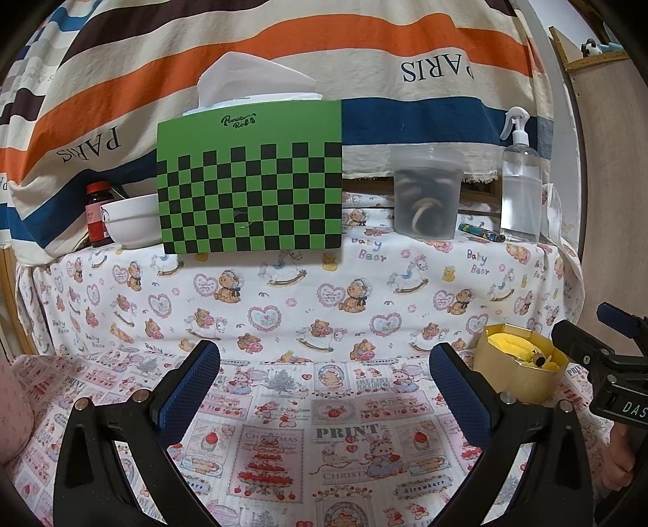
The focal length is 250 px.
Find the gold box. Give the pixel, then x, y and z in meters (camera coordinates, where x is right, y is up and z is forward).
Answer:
[514,385], at (0.186, -0.111, 0.167)

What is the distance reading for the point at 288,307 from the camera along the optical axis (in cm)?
25.3

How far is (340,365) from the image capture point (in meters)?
0.270

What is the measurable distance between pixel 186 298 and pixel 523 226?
0.464 m

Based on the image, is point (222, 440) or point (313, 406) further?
point (313, 406)

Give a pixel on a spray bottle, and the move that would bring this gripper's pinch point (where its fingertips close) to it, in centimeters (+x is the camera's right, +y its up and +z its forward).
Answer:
(521, 183), offset (29.0, 16.2, 12.9)

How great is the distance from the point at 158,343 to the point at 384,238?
1.008 feet

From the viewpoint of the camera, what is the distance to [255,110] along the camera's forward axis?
0.558 ft

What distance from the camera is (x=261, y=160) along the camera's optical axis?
18.6cm

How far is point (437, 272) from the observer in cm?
24.6

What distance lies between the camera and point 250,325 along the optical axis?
0.258 meters

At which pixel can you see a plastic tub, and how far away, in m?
[427,191], 0.241 m

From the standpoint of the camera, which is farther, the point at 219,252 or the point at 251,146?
the point at 219,252

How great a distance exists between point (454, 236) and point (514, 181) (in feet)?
0.474

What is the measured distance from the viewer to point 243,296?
0.248 m

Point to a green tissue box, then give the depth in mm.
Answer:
[251, 191], 195 mm

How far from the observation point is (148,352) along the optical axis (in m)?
0.266

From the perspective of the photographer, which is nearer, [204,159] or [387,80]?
[204,159]

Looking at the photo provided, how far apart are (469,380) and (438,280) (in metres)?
0.199

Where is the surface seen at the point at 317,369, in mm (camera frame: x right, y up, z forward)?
(-6, -110, 262)

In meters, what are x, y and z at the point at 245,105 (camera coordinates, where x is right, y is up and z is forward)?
(-0.064, 0.138, 0.168)
